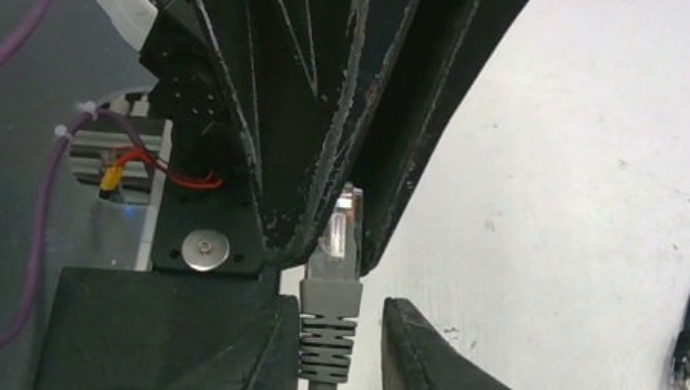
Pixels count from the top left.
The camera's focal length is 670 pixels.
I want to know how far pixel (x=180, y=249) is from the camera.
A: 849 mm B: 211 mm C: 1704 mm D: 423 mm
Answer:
D: 423 mm
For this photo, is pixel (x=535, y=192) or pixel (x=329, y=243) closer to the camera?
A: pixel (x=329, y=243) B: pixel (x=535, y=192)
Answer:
A: pixel (x=329, y=243)
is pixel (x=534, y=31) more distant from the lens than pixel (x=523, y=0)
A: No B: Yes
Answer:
B: Yes
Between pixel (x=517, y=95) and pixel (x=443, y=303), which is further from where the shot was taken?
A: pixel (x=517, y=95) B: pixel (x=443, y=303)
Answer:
A: pixel (x=517, y=95)
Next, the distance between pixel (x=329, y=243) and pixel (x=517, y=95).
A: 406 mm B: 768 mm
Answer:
A: 406 mm
